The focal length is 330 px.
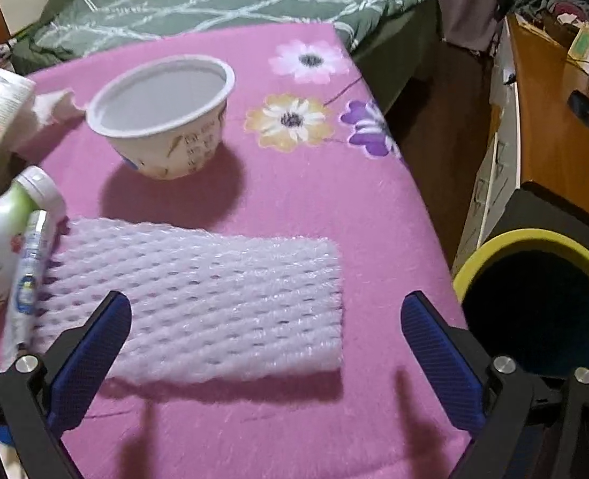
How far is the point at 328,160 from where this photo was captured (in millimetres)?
207

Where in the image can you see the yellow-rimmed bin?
(557,308)

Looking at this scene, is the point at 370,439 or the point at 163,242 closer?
the point at 370,439

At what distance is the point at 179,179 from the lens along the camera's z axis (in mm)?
198

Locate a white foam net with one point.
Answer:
(204,303)

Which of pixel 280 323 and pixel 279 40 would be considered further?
pixel 279 40

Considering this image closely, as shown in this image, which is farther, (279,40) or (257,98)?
(279,40)

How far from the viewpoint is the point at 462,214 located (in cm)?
120.2

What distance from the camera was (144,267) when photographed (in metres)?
0.143

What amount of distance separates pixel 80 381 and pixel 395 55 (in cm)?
127.4

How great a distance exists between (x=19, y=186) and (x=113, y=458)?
0.161 m

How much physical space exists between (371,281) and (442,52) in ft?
8.843

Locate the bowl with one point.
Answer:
(166, 121)

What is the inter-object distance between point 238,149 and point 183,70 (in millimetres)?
72

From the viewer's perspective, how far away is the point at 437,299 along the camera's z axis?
6.10 inches

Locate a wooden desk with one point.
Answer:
(552, 126)

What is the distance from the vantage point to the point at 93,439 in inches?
4.24

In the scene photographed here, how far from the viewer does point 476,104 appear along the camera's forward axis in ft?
5.579

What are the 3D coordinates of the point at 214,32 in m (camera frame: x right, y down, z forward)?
(-0.085, -0.226, 0.302)

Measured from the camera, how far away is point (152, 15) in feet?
3.237

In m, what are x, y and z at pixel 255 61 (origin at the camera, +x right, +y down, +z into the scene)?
(-0.034, -0.163, 0.270)
